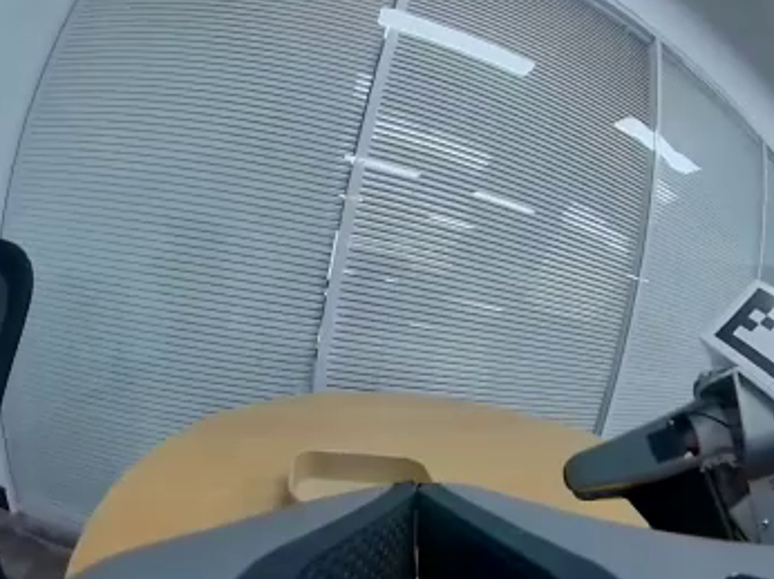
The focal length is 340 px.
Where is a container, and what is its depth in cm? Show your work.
Position in the image: (359, 477)
Edges: (289, 478), (413, 459)
Size in pixels = sqrt((413 - 289)^2 + (478 - 459)^2) = 125 px
True size: about 17.6 cm
Depth = focal length * true size / size in pixels = 340 * 17.6 / 125 = 47.9 cm
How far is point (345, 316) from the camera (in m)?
1.00
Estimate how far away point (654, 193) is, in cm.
127.1
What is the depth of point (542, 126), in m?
1.10
